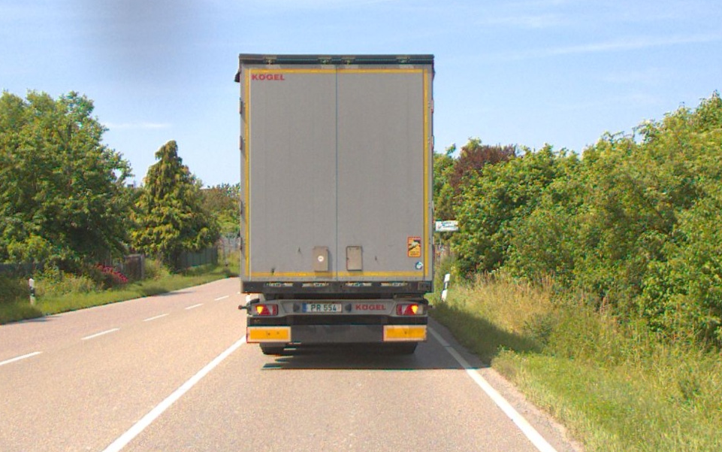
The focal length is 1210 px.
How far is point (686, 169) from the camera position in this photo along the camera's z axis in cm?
2202

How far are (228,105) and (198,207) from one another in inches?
2247

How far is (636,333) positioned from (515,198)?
664 inches

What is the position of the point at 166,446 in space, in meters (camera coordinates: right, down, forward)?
(-1.56, 1.67, 9.66)

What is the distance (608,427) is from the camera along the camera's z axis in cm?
936

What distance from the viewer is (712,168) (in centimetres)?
2130

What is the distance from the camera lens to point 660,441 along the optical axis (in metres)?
8.65

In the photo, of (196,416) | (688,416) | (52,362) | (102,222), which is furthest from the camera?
(102,222)

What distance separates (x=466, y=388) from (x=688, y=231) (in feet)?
20.2

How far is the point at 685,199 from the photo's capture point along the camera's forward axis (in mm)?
22468

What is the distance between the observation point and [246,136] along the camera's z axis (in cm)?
1553

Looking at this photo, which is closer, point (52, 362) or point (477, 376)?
point (477, 376)

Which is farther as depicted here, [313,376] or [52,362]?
[52,362]

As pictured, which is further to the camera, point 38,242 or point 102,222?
point 102,222

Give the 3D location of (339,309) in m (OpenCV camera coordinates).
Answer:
(-0.33, 1.19, 18.01)

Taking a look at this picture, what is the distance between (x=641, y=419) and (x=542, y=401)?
2628 mm

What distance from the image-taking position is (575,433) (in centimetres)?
1001

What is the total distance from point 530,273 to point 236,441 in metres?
18.3

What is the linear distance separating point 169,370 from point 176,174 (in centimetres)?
5681

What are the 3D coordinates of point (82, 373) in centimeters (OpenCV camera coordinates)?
(-362, 183, 1573)

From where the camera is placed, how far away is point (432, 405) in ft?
40.1

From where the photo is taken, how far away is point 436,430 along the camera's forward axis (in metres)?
10.6

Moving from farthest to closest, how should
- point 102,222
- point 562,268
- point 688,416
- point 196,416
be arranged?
point 102,222
point 562,268
point 196,416
point 688,416
